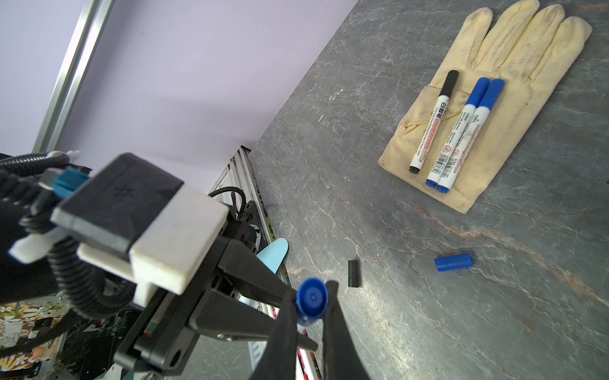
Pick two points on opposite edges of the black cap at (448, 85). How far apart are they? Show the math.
Physical span ≈ 3.3 cm
Edge pixels: (445, 95), (454, 70)
Span in the image = √((454 - 445)² + (95 - 70)²) = 27 px
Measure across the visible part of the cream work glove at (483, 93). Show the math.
Physical span ≈ 13.5 cm
Edge pixels: (440, 66), (530, 124)
Span in the image = √((530 - 440)² + (124 - 66)²) = 107 px
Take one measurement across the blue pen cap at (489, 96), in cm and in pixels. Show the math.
Physical span ≈ 3.4 cm
Edge pixels: (485, 106), (499, 79)
Span in the image = √((499 - 485)² + (106 - 79)²) = 30 px
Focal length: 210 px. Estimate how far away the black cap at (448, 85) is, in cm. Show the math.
Distance from the camera = focal length × physical span / span in the image = 210 × 3.3 / 27 = 25.7 cm
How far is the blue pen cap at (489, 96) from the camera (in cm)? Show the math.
Distance from the camera = focal length × physical span / span in the image = 210 × 3.4 / 30 = 23.8 cm
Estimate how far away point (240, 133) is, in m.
0.659
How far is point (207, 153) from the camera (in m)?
0.662
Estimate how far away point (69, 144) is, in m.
0.508
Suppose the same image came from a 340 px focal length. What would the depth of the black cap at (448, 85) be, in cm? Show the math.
Distance from the camera = focal length × physical span / span in the image = 340 × 3.3 / 27 = 41.6 cm
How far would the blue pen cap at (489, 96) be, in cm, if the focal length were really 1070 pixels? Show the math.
Distance from the camera = focal length × physical span / span in the image = 1070 × 3.4 / 30 = 121.3 cm
